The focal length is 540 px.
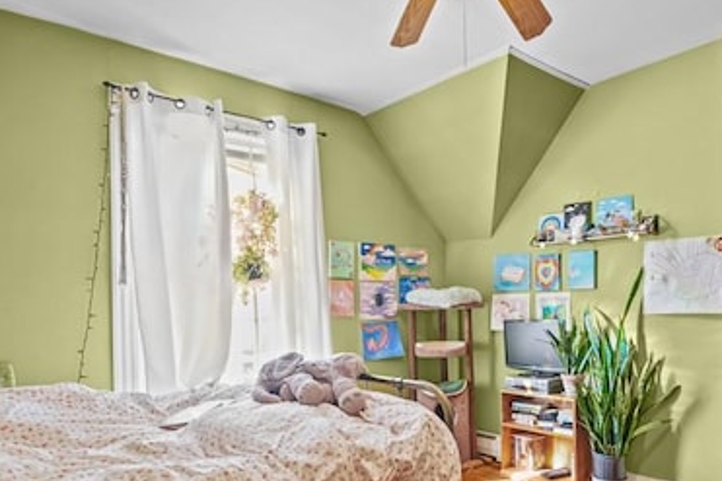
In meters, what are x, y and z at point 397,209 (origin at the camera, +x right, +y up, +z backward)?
(0.32, 0.23, -4.36)

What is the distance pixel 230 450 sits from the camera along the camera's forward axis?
184cm

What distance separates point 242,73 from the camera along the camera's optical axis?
3.69 m

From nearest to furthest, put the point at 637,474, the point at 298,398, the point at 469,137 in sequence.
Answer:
the point at 298,398 → the point at 637,474 → the point at 469,137

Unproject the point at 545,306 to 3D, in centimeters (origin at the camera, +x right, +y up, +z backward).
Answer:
(133, -48, -370)

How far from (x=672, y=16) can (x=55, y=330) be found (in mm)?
3495

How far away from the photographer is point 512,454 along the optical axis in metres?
3.63

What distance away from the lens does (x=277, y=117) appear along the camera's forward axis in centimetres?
378

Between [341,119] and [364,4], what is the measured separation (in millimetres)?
1417

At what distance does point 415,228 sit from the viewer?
443 cm

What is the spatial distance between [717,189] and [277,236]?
2691 mm

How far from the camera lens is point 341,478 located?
1.74 m

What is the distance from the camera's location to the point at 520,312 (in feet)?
12.7

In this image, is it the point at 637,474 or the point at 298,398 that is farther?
the point at 637,474

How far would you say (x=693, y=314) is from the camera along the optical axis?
2.84 m

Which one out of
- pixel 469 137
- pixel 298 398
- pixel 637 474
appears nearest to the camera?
pixel 298 398

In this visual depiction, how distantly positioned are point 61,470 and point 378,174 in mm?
3083

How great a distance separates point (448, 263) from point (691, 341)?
6.90ft

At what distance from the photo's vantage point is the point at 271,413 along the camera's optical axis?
6.63ft

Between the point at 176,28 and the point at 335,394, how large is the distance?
210cm

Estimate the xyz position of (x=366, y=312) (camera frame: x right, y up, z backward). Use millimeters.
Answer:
(63, -545, -4021)

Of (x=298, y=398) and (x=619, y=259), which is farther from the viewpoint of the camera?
(x=619, y=259)
